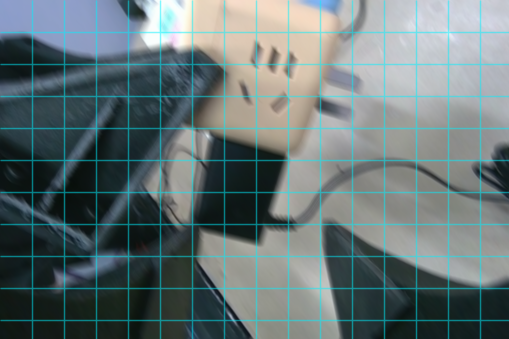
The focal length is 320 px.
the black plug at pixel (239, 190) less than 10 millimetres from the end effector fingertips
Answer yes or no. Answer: No
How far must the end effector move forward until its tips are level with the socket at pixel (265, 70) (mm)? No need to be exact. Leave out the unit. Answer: 20
